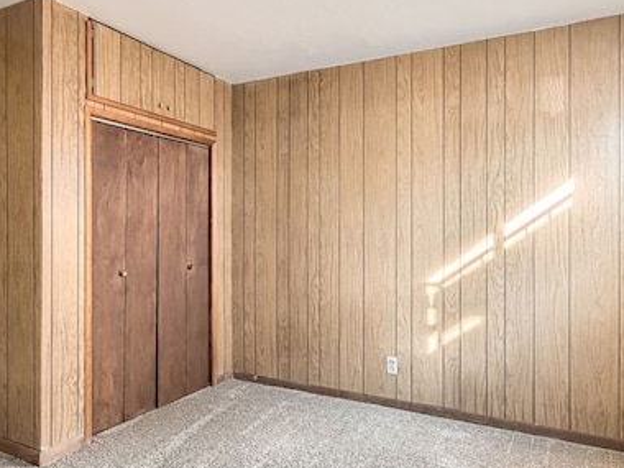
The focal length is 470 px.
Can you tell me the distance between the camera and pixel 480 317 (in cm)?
308

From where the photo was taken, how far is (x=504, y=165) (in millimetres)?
3010

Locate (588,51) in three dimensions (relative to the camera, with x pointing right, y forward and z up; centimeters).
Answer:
(162, 279, 107)

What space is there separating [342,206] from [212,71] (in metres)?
1.48

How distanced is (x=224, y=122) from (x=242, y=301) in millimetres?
1527

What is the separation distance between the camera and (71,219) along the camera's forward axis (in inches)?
104

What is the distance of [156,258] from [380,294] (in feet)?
5.35

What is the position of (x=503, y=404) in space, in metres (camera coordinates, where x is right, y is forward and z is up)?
(1.21, 3.00, -1.09)

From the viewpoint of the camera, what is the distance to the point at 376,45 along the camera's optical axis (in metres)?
3.16

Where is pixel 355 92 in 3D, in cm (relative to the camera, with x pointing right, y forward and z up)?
(32, 348, 105)

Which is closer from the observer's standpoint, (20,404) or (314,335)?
(20,404)

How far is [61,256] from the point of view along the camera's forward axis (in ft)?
8.43

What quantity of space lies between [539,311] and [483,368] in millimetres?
511

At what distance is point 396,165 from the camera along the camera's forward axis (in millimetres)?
3334

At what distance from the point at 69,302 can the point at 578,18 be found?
132 inches

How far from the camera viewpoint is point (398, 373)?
3.33 m

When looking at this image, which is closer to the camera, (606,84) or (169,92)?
(606,84)

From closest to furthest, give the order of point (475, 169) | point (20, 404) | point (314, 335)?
point (20, 404) → point (475, 169) → point (314, 335)

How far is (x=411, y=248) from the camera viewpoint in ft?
10.8

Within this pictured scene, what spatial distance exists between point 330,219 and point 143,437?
195cm

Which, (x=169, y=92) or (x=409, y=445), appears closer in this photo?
(x=409, y=445)

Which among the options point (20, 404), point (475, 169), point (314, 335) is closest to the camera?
point (20, 404)

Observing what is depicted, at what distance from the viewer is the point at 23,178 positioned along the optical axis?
2.53 meters
